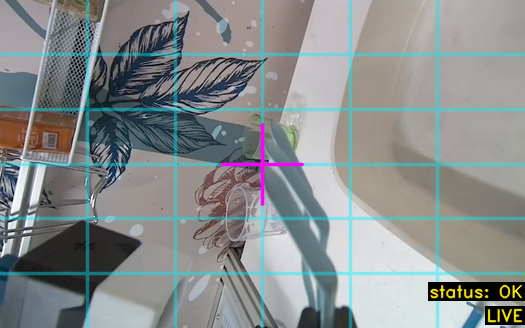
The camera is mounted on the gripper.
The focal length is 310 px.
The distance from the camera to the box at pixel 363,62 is 13.4 inches.
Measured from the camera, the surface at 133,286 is 4.5 inches away.
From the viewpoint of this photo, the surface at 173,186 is 26.9 inches away.
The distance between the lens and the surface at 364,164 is 14.2 inches.
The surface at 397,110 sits 14.3 inches from the camera.
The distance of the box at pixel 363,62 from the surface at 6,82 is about 20.7 inches.
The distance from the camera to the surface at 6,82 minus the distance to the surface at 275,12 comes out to -3.7 inches.
